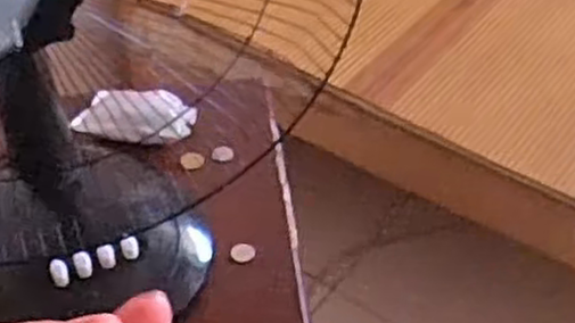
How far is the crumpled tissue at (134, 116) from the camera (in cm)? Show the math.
Opposite edges: (71, 120), (197, 120)
Real span ≈ 11.5 cm
Span in the image = 197 - 71 = 126 px
Focal length ≈ 860 px
Depth = focal length × real span / span in the image = 860 × 11.5 / 126 = 78.5 cm
